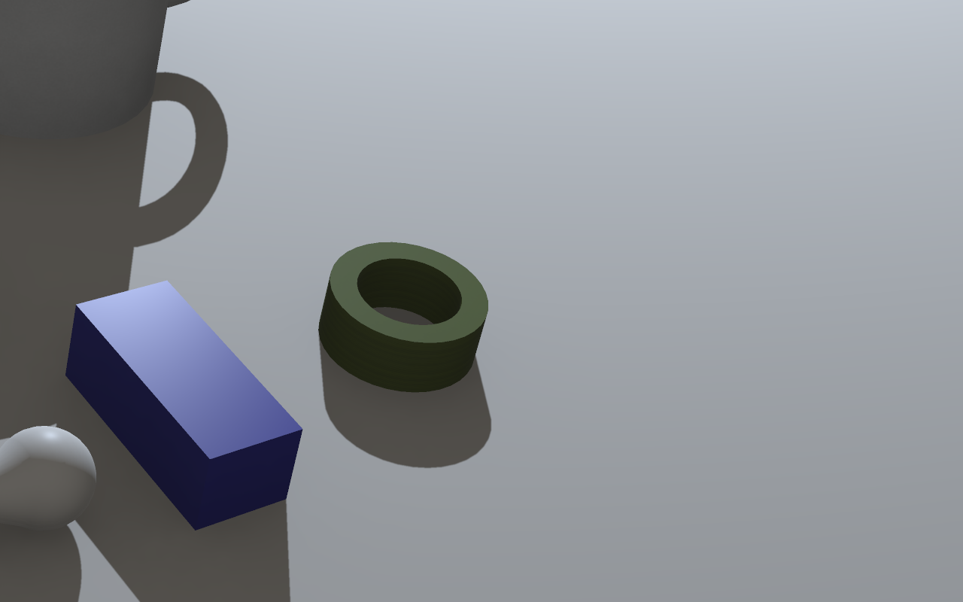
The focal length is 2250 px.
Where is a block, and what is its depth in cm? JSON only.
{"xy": [182, 403], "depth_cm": 59.8}
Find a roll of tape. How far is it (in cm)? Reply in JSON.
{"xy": [394, 342], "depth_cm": 65.3}
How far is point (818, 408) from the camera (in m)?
0.704
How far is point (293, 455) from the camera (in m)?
0.605
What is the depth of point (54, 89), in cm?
71.3
